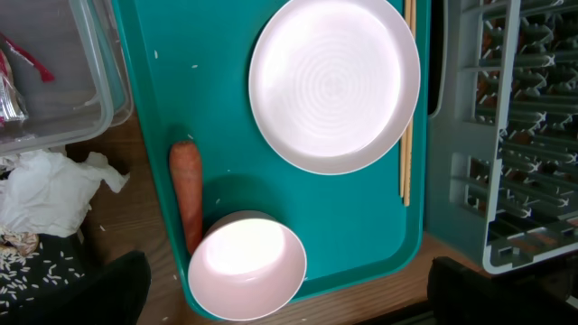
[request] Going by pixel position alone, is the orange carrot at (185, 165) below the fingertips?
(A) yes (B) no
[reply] B
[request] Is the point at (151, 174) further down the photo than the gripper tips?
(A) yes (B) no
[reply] B
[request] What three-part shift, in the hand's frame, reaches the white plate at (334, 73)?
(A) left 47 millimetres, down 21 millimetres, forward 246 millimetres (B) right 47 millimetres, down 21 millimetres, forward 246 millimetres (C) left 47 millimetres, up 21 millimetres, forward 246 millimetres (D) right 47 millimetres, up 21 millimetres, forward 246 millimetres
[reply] D
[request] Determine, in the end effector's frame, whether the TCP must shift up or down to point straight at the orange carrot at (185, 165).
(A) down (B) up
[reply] A
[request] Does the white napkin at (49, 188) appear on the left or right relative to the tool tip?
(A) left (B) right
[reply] A
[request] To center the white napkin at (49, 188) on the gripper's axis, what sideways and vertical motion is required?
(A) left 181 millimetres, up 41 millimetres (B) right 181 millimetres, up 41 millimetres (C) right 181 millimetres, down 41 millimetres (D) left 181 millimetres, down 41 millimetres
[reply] D
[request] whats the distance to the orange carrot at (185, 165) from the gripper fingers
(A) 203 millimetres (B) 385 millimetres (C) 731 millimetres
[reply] A
